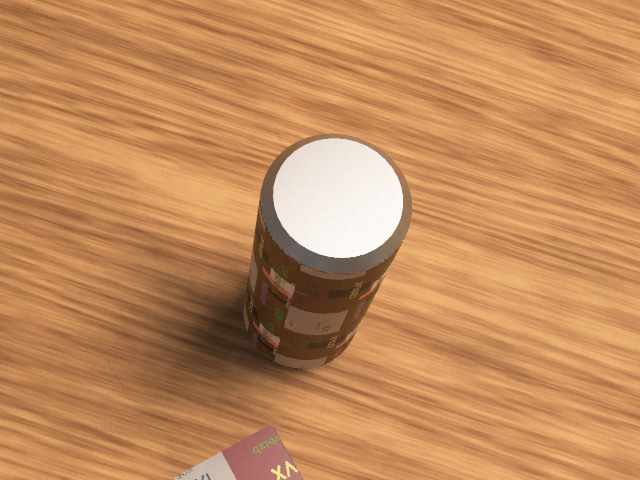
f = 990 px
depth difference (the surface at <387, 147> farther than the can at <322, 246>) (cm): 17.0
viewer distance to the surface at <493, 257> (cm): 48.7
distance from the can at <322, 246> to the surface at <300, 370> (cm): 13.4
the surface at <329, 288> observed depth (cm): 34.9
